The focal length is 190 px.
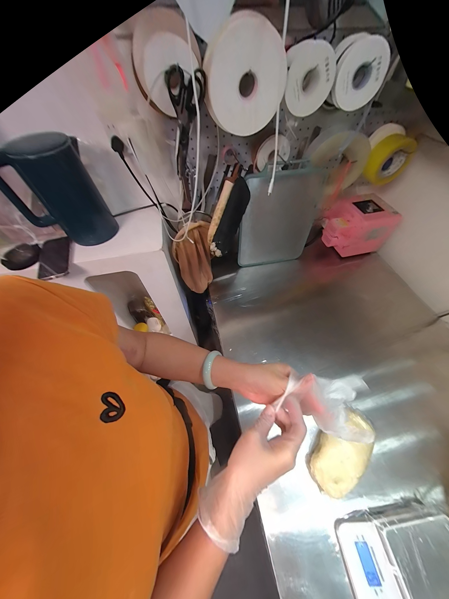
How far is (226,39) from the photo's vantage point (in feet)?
1.09

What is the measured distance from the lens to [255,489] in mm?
227

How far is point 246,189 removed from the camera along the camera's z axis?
587 millimetres

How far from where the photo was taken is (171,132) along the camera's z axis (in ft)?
1.85

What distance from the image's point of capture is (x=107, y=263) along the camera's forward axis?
0.60 meters

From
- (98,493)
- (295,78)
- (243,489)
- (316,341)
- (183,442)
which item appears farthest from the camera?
(316,341)

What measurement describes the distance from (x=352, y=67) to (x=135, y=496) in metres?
0.78

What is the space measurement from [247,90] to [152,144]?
38.4 centimetres

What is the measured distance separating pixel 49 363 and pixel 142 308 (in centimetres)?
98.8

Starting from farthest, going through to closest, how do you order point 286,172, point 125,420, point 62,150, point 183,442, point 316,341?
1. point 316,341
2. point 286,172
3. point 62,150
4. point 183,442
5. point 125,420

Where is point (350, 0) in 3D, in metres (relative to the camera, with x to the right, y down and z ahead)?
(0.230, -0.546, 0.355)

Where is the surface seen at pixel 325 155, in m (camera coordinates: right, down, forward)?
(0.297, -0.425, 0.572)

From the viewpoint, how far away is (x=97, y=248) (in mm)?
629

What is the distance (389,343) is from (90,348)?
42.08 inches

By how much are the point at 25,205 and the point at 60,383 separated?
2.063ft

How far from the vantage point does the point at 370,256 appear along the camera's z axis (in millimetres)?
898

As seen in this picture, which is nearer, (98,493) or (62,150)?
(98,493)

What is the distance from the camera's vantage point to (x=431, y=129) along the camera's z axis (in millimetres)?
640

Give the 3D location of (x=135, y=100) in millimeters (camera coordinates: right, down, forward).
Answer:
(-181, -405, 396)

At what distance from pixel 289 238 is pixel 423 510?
80.9 cm

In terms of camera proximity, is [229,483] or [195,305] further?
[195,305]

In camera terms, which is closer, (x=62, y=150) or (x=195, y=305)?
(x=62, y=150)

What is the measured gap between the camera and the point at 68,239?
61.9 cm
